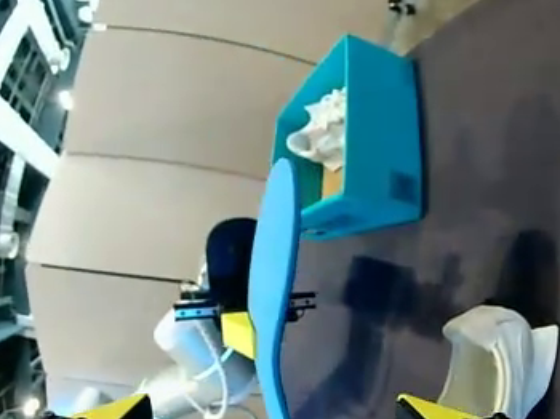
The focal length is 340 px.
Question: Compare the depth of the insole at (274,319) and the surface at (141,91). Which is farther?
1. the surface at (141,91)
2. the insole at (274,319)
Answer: 1

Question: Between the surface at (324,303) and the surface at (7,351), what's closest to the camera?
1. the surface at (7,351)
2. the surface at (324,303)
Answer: 2

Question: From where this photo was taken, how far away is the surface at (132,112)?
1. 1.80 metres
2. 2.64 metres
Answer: 1

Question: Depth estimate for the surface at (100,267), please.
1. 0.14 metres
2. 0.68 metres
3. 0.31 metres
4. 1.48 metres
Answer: 4

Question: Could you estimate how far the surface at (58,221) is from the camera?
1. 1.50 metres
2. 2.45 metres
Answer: 1

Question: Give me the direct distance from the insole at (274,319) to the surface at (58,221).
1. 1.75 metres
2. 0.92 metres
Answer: 1

